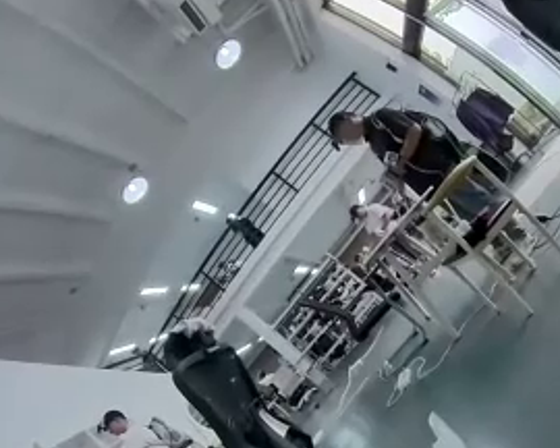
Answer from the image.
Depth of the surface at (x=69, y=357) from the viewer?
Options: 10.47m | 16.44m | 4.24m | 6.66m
6.66m
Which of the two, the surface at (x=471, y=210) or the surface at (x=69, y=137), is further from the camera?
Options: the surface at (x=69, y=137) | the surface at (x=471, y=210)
the surface at (x=69, y=137)
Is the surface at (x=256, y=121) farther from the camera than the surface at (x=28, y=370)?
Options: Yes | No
Yes
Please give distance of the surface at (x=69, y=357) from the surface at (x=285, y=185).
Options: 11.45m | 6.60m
6.60m
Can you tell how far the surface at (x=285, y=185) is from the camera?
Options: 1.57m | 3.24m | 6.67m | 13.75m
6.67m
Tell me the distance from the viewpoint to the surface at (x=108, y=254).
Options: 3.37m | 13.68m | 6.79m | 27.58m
6.79m
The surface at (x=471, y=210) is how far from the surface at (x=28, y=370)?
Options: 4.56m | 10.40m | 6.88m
4.56m
